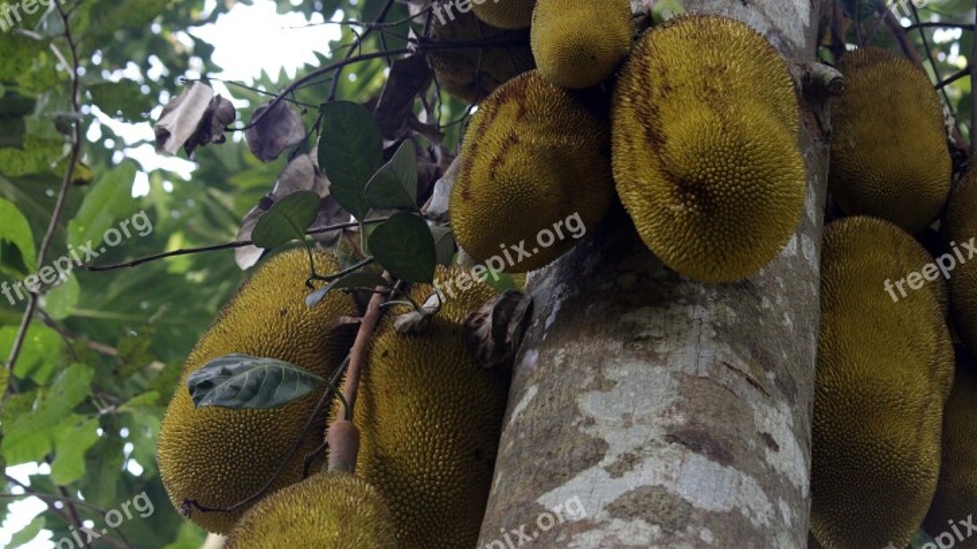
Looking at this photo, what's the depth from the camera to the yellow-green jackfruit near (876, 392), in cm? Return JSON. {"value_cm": 177}
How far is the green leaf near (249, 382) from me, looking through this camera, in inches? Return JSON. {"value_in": 67}
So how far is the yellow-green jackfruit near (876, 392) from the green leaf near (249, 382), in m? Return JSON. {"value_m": 0.66}
